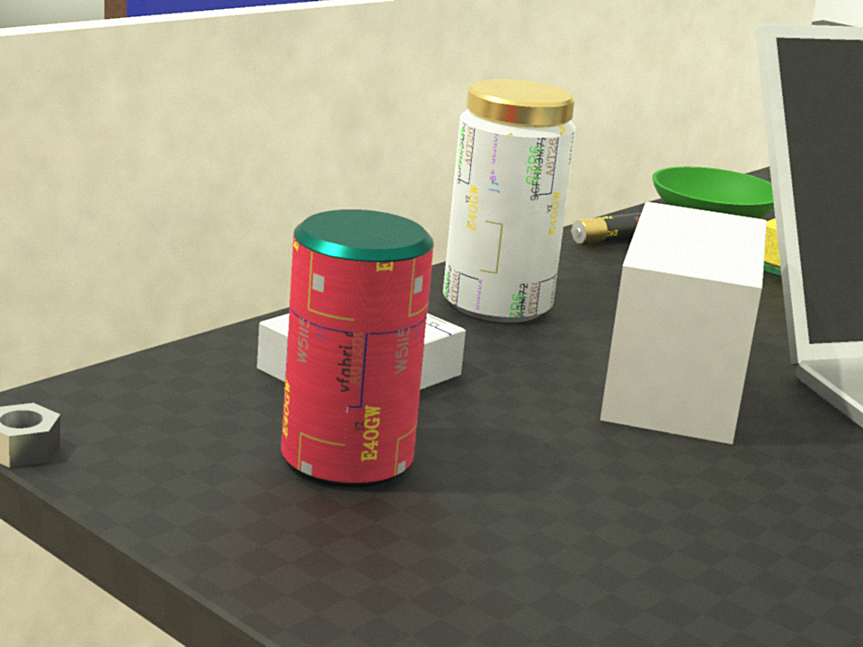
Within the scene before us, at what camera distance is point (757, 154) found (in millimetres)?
1930

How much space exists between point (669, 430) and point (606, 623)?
0.646ft

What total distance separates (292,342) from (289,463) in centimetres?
6.2

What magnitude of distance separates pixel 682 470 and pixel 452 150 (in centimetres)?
74.6

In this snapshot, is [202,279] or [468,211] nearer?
[468,211]

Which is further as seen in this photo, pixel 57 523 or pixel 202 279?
pixel 202 279

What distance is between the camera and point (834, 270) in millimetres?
876

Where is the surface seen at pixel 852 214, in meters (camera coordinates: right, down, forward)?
(0.261, -0.068, 0.886)

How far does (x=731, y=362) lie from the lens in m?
0.75

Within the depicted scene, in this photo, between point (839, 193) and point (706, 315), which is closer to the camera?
point (706, 315)

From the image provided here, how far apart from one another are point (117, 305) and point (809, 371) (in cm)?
57.8

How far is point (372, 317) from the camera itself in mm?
652

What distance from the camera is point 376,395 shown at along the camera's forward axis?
2.193 feet

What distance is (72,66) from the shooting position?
3.482 ft

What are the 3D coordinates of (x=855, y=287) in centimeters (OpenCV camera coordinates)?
(26.1, -2.2, 87.9)

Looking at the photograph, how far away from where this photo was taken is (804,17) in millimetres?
1909

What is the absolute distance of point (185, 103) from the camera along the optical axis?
1.15 metres
